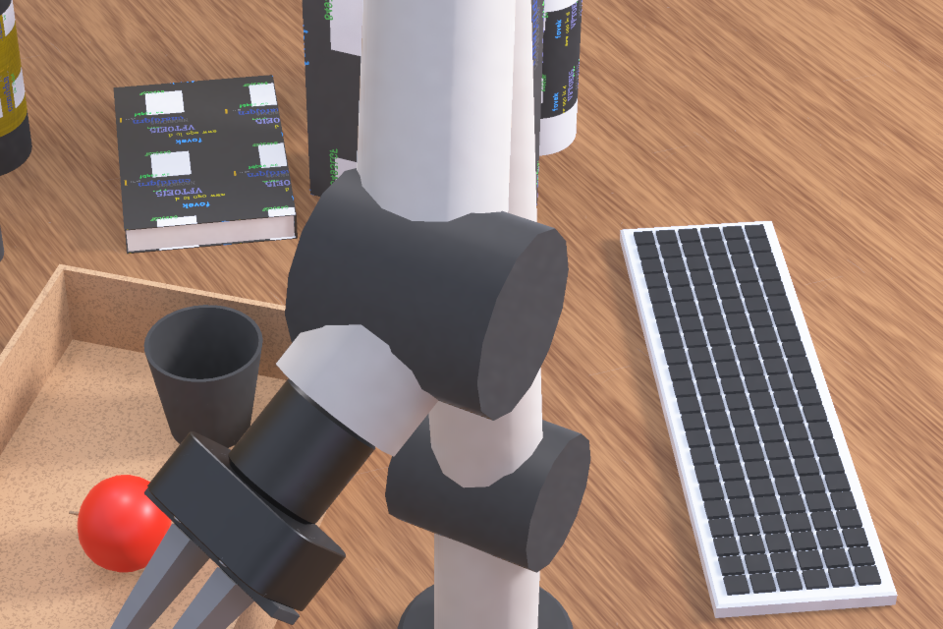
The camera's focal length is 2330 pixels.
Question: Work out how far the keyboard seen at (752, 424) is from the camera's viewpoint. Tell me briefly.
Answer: Roughly 1.78 meters from the viewpoint.

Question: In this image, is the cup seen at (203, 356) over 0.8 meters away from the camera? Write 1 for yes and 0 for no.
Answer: 1

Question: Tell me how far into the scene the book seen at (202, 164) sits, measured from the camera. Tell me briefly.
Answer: Estimated at 2.01 meters.

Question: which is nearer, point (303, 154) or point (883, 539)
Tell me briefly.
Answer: Should be point (883, 539).

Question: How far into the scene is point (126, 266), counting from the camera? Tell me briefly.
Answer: Depth: 1.94 meters.

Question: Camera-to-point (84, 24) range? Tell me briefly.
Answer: Roughly 2.23 meters.

